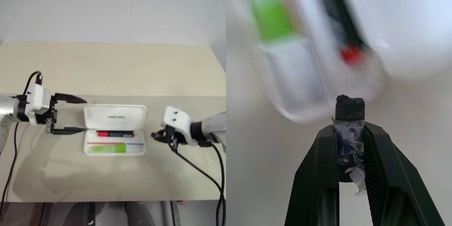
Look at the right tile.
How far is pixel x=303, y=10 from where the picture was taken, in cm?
16.6
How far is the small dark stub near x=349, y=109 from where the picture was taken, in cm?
9.0
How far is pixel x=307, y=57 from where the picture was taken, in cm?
16.3
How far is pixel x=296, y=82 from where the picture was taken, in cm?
15.9
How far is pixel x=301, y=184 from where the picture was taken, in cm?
6.1
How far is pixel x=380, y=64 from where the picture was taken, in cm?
16.2
